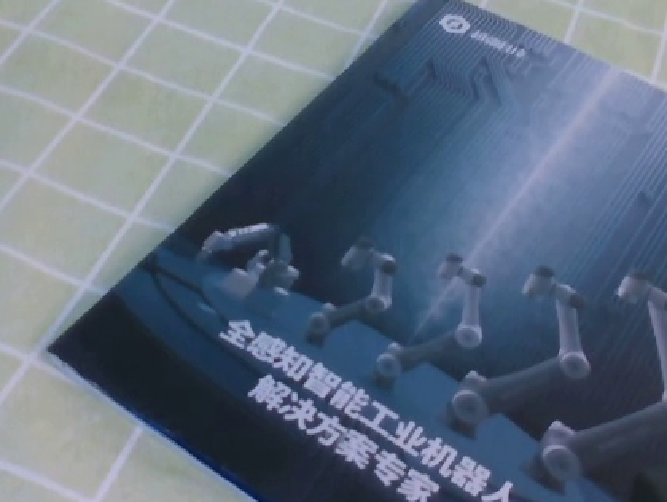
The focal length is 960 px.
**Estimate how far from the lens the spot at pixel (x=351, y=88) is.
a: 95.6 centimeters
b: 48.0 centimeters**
b: 48.0 centimeters

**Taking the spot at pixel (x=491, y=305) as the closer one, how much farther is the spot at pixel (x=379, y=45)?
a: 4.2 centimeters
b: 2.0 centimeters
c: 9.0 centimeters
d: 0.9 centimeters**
c: 9.0 centimeters

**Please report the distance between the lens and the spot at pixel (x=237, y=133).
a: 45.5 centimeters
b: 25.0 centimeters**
a: 45.5 centimeters

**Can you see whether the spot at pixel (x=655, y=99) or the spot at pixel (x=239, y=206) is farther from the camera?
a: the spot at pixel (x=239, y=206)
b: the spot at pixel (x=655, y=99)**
b: the spot at pixel (x=655, y=99)

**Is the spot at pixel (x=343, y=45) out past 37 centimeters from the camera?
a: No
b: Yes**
b: Yes

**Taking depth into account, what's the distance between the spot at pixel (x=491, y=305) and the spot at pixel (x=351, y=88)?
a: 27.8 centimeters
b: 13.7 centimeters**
b: 13.7 centimeters

